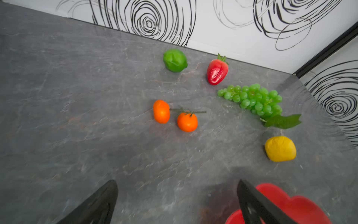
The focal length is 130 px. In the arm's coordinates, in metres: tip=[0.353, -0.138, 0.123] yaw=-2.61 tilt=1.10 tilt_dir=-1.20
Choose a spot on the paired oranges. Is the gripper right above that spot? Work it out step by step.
Paired oranges: pixel (187, 122)
Where the gripper would land: (152, 196)
Gap right in the picture ≈ 0.051 m
Gap up in the picture ≈ 0.114 m
Picture right, in the arm's axes = (cos(yaw), sin(yaw)) = (cos(-2.61), sin(-2.61)) = (-0.862, -0.507)
Picture up, in the arm's axes = (-sin(yaw), cos(yaw)) = (0.507, -0.862)
Move = gap right × picture right + gap up × picture up = 0.051 × (-0.862, -0.507) + 0.114 × (0.507, -0.862) = (0.014, -0.124) m
Goal = tip + move = (0.353, -0.138) + (0.014, -0.124) = (0.367, -0.262) m
Distance to move = √(0.014² + (-0.124)²) = 0.125 m
Lined up (within 0.02 m)? 0.125 ≥ 0.02, so no
